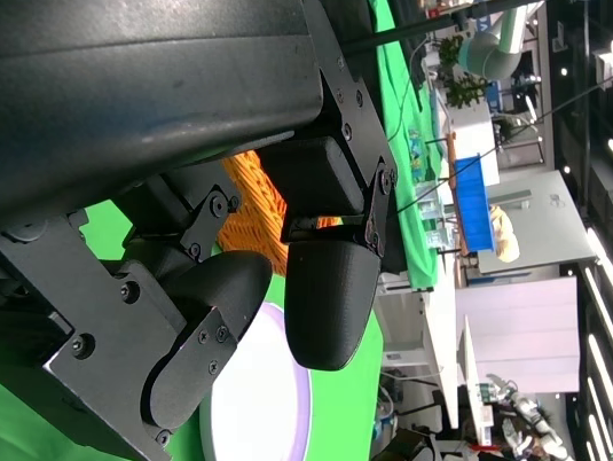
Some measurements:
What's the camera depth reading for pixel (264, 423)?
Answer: 0.45 m, roughly.
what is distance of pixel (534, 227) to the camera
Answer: 1.48 m, roughly.
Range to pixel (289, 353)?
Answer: Depth: 0.51 m.
